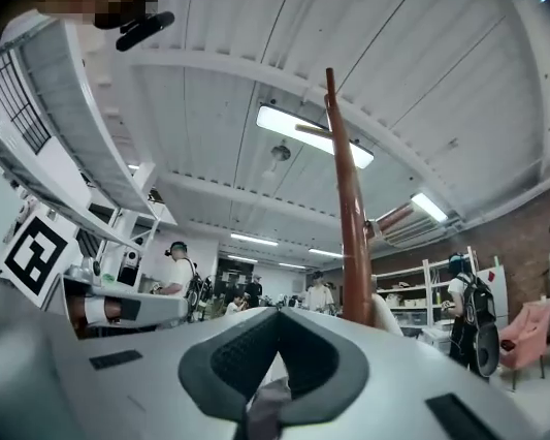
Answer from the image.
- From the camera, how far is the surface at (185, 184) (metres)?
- The depth of the surface at (185, 184) is 2.570 metres.
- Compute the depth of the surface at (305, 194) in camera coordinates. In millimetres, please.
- Measured from the camera, the surface at (305, 194) is 2746 millimetres away.
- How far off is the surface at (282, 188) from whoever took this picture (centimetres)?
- Seen from the camera, the surface at (282, 188) lies at a depth of 268.7 centimetres.
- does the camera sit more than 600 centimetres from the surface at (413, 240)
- No
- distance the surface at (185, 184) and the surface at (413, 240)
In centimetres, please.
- The distance separating the surface at (185, 184) and the surface at (413, 240) is roughly 523.9 centimetres.
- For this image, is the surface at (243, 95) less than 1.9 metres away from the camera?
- Yes
